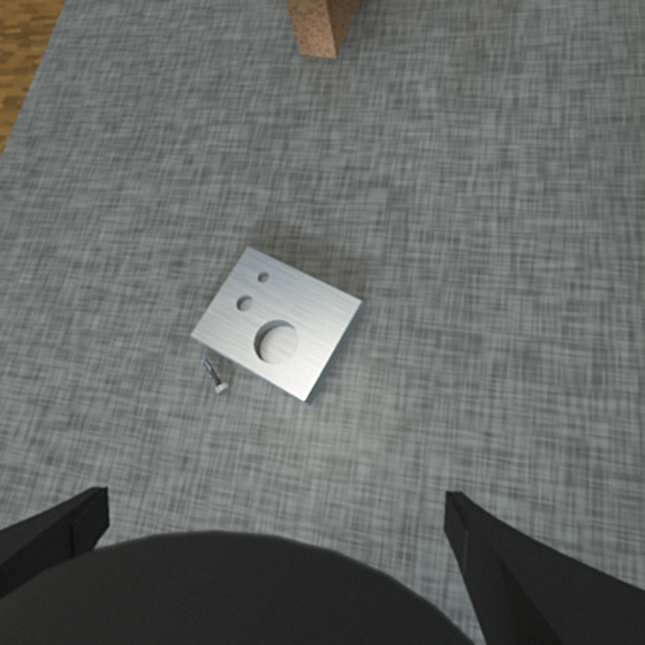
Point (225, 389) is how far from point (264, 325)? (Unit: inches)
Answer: 1.4
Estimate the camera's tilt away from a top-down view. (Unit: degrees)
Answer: 21
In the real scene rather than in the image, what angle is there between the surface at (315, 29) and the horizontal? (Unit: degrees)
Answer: 90
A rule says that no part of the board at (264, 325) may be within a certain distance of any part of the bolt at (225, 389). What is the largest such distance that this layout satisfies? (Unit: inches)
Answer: 0.2
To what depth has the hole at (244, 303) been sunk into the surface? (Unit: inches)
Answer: 0.2
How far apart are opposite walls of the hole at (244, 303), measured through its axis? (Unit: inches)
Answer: 0.3
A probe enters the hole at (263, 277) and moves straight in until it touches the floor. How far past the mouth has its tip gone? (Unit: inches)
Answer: 0.2
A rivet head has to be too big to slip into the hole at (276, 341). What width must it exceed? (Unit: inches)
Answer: 0.9
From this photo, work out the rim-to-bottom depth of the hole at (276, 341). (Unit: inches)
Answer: 0.4
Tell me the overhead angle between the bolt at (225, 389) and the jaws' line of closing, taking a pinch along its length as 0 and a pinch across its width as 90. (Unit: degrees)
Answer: 53
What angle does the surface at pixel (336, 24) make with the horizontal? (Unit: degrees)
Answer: 90
